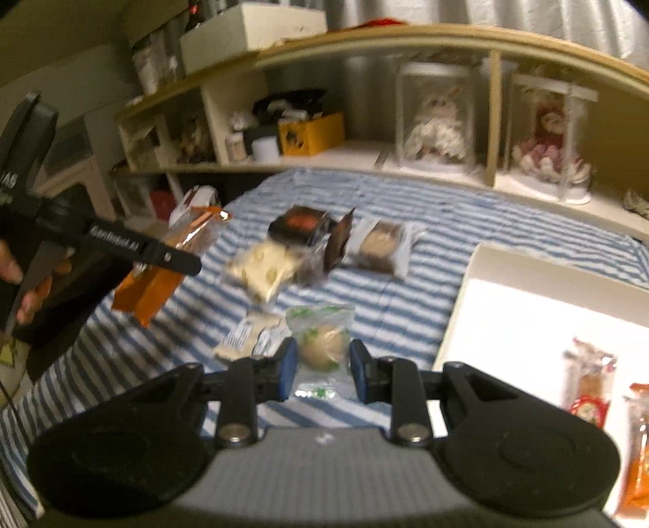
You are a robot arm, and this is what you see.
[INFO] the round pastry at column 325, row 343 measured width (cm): 2.0
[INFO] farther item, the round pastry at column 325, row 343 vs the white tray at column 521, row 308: white tray
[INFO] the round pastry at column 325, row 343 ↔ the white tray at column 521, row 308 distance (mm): 287
